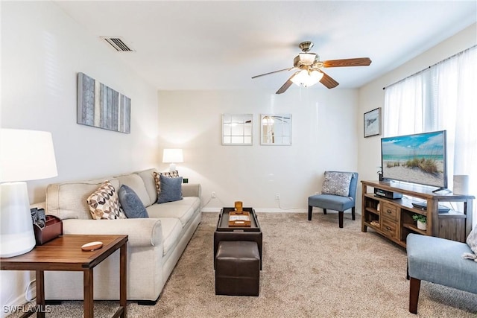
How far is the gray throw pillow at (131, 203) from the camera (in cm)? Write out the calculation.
Endpoints: (122, 184), (138, 218)
Real size ~ 36.6 cm
Size in pixels = sqrt((138 - 122)**2 + (218 - 184)**2) = 38 px
Focal length ~ 220 px
Distance from the camera = focal length * real size / size in pixels = 220 * 36.6 / 38 = 211.9 cm
